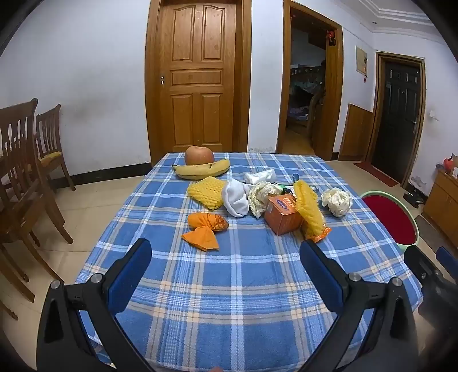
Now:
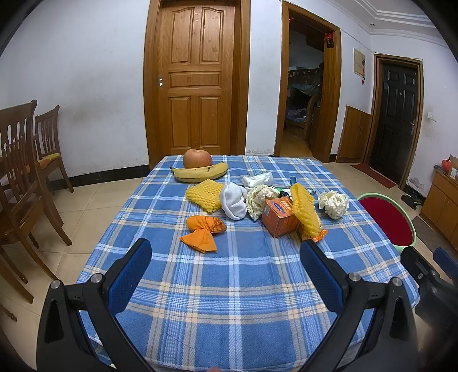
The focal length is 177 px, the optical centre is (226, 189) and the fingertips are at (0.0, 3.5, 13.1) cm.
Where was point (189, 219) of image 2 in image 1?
[191, 216]
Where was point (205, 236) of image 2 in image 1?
[206, 234]
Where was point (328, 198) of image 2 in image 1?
[332, 196]
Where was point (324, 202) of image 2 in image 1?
[327, 199]
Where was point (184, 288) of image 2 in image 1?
[185, 287]
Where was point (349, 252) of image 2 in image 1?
[353, 250]
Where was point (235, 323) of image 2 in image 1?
[237, 323]
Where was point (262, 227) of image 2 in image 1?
[265, 225]
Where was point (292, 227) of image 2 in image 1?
[296, 225]
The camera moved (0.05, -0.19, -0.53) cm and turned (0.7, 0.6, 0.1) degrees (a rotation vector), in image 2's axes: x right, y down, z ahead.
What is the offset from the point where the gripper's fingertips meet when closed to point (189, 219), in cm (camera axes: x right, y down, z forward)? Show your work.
In image 1: (191, 216)
Lens distortion: small
Corrected for the turn = (191, 216) rotated by (-0.7, -0.6, -0.1) degrees = (189, 218)
Disparity in y = 218 - 219 = -1 px, too small to triangulate
Depth by eye ≈ 27.1 cm
Right of the camera ≈ -5.9 cm
Down from the camera ≈ 4.7 cm
Offset = (right, down, depth) - fingertips = (-5.9, 4.7, 27.1) - (0.0, 3.5, 13.1) = (-5.9, 1.2, 14.0) cm
Would closing now pinch that exact spot? no
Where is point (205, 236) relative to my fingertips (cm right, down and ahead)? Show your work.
In image 1: (206, 234)
Lens distortion: small
Corrected for the turn = (206, 234) rotated by (-0.7, -0.6, -0.1) degrees = (204, 236)
Disparity in x = 204 - 205 = -1 px, too small to triangulate
Depth by eye ≈ 24.7 cm
Right of the camera ≈ -3.2 cm
Down from the camera ≈ 6.8 cm
Offset = (right, down, depth) - fingertips = (-3.2, 6.8, 24.7) - (0.0, 3.5, 13.1) = (-3.2, 3.3, 11.6) cm
Would closing now pinch that exact spot? no
